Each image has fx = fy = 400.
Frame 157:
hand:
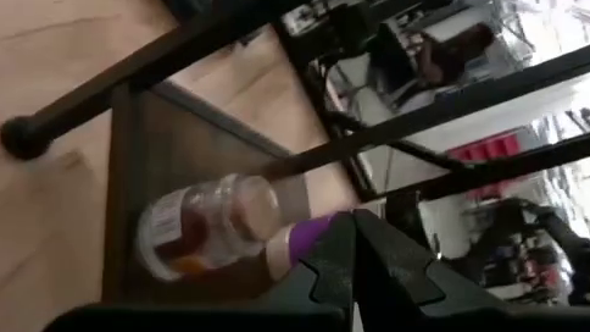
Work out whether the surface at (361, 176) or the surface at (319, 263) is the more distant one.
the surface at (361, 176)

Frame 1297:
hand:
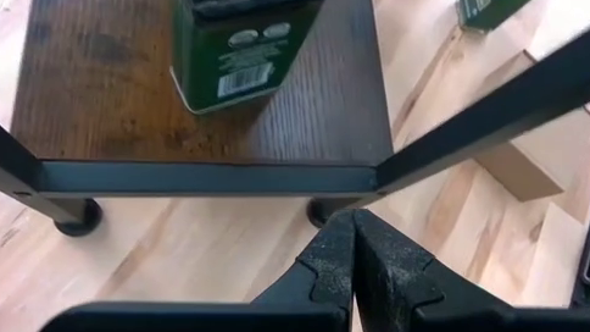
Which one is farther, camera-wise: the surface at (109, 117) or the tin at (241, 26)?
the surface at (109, 117)

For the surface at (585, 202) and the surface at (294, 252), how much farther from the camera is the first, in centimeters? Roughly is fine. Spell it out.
ten centimetres

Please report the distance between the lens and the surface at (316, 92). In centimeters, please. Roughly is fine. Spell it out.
twenty-four centimetres

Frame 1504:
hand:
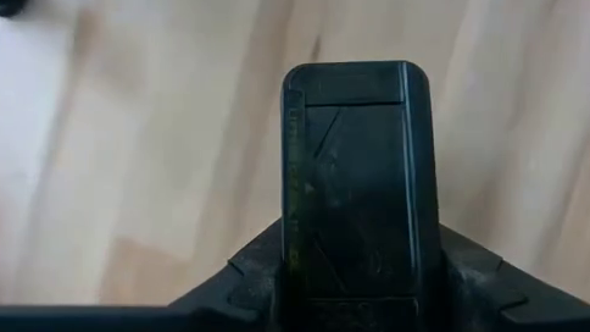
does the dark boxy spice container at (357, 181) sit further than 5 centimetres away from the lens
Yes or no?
yes

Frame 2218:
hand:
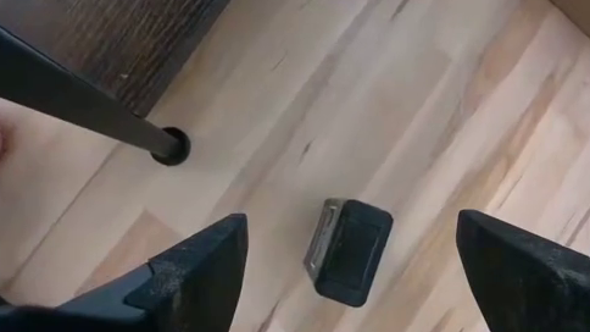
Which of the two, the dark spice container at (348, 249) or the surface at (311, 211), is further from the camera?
the surface at (311, 211)

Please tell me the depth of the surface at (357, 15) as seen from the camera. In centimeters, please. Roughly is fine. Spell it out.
thirty-two centimetres

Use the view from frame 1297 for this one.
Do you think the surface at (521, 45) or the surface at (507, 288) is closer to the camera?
the surface at (507, 288)

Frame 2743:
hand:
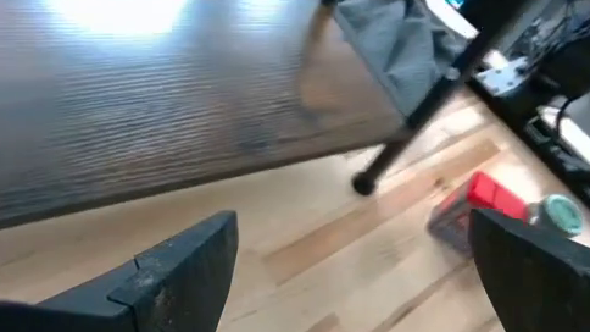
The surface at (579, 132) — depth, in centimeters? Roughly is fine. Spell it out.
sixty-nine centimetres

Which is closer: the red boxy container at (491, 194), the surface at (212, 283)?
the surface at (212, 283)

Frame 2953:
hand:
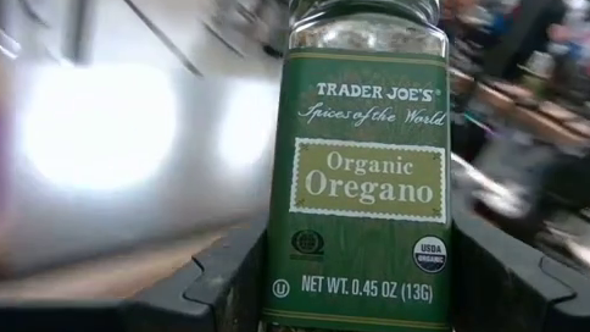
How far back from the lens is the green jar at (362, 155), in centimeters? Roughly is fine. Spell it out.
nine centimetres

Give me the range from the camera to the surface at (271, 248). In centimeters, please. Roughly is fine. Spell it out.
nine centimetres

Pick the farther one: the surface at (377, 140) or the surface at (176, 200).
the surface at (176, 200)

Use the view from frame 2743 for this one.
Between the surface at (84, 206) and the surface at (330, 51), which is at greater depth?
the surface at (330, 51)

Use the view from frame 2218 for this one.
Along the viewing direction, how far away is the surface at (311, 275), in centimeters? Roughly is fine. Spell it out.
twenty-five centimetres

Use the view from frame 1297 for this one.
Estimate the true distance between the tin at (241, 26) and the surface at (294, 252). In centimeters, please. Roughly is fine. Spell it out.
twenty centimetres

